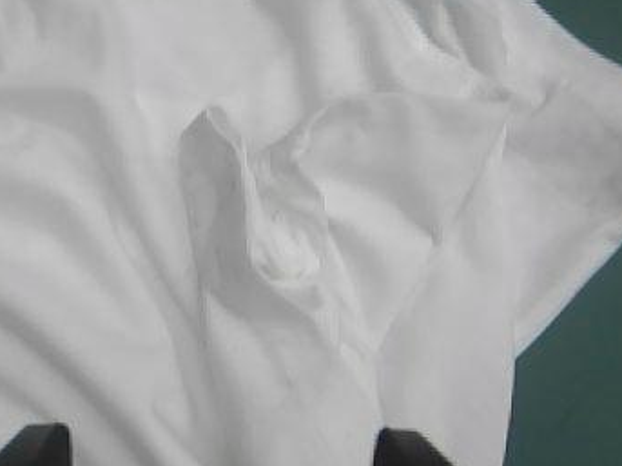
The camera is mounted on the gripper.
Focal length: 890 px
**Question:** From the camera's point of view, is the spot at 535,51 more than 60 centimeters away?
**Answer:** No

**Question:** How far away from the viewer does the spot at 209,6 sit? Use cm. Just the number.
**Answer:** 38.3

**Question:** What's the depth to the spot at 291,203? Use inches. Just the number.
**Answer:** 13.3

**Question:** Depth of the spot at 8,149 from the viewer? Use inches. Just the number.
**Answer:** 14.4

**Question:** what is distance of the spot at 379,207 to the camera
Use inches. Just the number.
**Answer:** 13.9

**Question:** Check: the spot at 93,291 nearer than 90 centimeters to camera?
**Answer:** Yes

